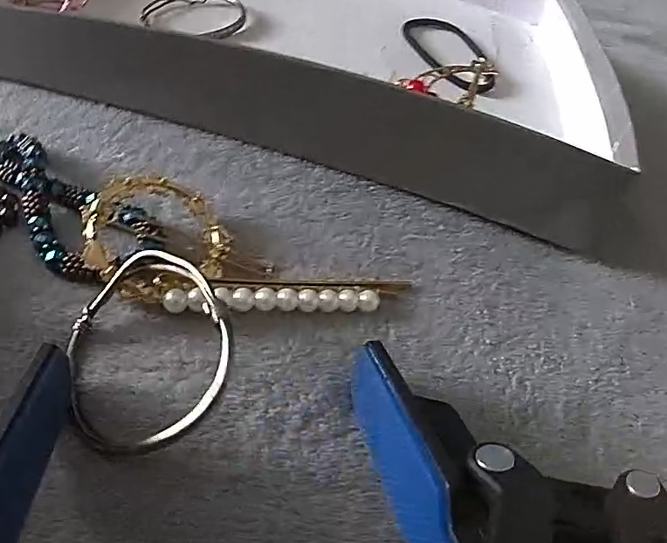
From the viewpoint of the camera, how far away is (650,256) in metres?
0.179

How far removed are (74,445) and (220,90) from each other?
110mm

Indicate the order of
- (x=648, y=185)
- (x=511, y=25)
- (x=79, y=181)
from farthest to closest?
(x=511, y=25) → (x=648, y=185) → (x=79, y=181)

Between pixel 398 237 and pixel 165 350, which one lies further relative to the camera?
pixel 398 237

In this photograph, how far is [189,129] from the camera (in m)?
0.171

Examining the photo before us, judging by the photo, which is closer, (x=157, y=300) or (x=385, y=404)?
(x=385, y=404)

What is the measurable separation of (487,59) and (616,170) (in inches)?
4.48

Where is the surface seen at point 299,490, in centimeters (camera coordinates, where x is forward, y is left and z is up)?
(10.7, 0.5, -4.6)

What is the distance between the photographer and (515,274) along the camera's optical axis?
0.523 ft

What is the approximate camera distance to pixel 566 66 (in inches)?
9.05

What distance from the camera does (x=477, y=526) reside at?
0.071 metres

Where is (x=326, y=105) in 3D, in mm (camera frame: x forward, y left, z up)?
(151, 1, 48)

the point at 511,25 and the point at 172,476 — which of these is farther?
the point at 511,25

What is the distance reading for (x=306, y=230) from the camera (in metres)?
0.154

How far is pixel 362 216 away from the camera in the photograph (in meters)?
0.162

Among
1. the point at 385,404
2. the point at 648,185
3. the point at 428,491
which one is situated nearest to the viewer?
the point at 428,491

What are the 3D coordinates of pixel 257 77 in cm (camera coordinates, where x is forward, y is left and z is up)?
(14.9, 2.1, 5.6)

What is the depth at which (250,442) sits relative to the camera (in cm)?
11.1

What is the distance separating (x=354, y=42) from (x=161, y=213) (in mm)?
134

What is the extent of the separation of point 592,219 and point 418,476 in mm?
112

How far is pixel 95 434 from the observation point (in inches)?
4.06

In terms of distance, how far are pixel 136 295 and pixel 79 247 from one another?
0.98 inches

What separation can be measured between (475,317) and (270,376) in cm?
6.0
